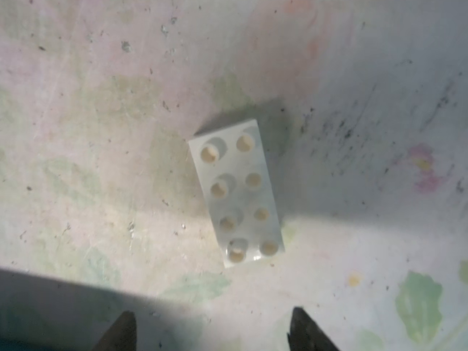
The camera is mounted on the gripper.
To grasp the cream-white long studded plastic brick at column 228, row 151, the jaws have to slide right.
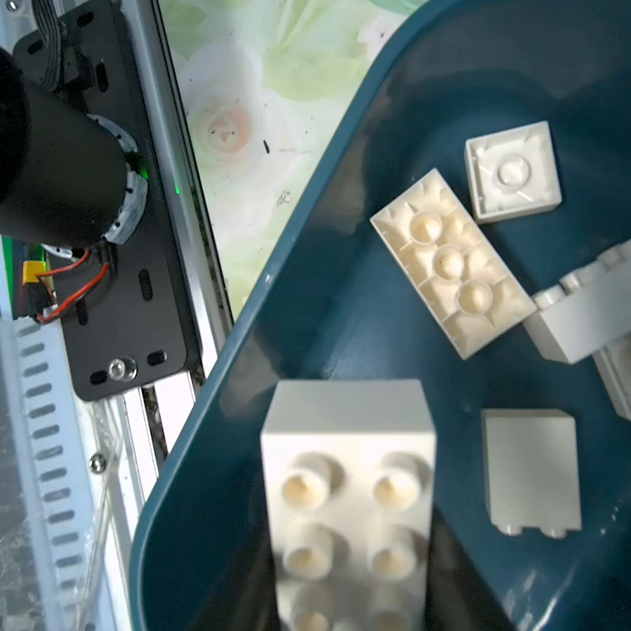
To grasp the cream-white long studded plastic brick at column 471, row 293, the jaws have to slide right.
